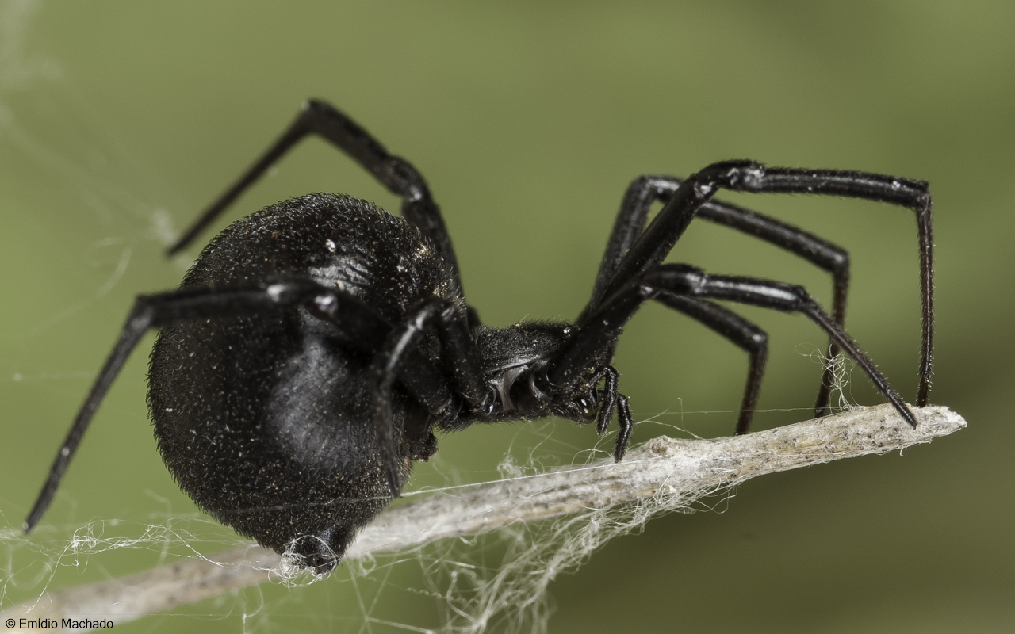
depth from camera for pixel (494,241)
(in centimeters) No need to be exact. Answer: ~4 cm.
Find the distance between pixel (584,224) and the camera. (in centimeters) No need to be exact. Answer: ~4 cm.
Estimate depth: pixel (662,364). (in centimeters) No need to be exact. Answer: ~3 cm.
